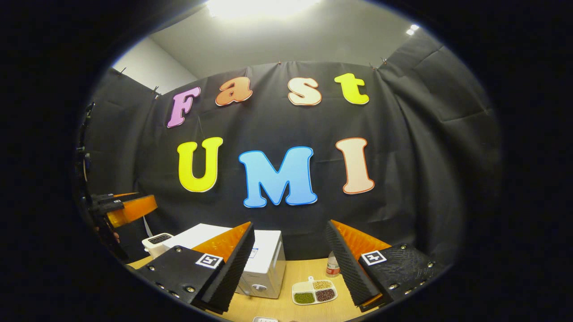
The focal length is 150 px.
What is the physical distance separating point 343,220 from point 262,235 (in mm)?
382

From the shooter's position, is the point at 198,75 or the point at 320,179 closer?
the point at 320,179

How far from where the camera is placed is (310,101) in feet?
2.18

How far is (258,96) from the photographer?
0.66 m

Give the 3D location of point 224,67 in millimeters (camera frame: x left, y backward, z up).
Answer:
(937, -1480, 1615)

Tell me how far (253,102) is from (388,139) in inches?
29.41

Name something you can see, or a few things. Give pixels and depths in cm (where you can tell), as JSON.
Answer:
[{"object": "microwave oven", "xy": [264, 264], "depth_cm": 28.4}, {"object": "clear bottle", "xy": [331, 264]}, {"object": "light tan wood-look table", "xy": [281, 309]}, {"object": "white divided tray", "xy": [314, 291]}]

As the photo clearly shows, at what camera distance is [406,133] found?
22.05 inches

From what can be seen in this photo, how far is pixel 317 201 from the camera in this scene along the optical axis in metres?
0.62

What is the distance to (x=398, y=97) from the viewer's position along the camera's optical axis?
563 mm

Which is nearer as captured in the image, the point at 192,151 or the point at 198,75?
the point at 192,151

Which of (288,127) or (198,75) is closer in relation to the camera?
(288,127)

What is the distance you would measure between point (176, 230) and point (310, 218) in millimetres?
814

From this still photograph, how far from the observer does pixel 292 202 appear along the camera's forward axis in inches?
24.87

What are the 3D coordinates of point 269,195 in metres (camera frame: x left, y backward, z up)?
(0.084, -0.636, -0.163)

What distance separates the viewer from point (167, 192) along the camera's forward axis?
2.008ft

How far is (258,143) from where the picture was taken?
0.65 m

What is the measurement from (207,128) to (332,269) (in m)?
0.92
